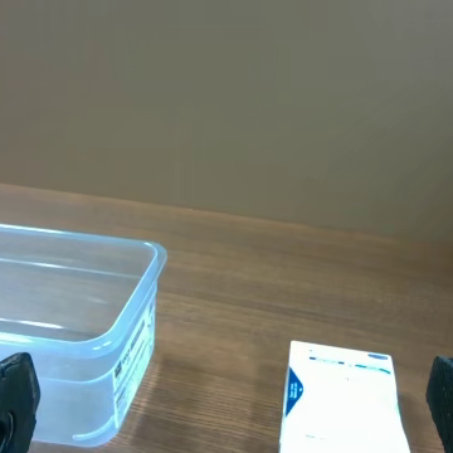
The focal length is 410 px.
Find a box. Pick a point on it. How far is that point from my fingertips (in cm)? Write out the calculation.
Where the fingertips would meet: pixel (243, 374), depth ~ 9.5 cm
Box: pixel (341, 417), depth ~ 26.3 cm
Ahead = object depth - fingertip depth = 26.3 - 9.5 = 16.8 cm
Right of the fingertips ~ 6.3 cm
Down from the fingertips ~ 8.9 cm
Total distance = sqrt(ahead**2 + right**2 + down**2) = sqrt(16.8**2 + 6.3**2 + 8.9**2) = 20.0 cm
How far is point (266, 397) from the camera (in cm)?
32.4
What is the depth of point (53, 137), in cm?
63.7
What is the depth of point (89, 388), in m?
0.238
